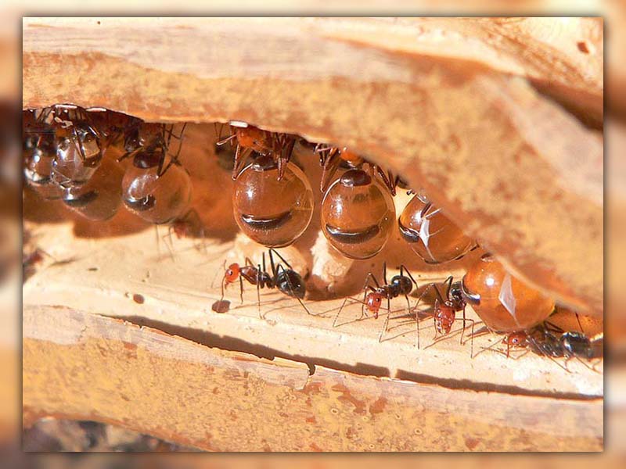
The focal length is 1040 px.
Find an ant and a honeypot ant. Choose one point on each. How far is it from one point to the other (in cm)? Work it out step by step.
Ant: at (553, 344), depth ≈ 10.7 cm
Honeypot ant: at (266, 279), depth ≈ 12.1 cm
Difference in the image plane ≈ 3.1 cm
Depth difference = 12.1 − 10.7 = 1.4 cm
Distance = √(difference in the image plane² + depth difference²) = √(3.1² + 1.4²) = 3.4 cm
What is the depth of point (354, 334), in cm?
11.3
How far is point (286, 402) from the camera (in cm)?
11.0
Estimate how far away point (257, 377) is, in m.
0.110
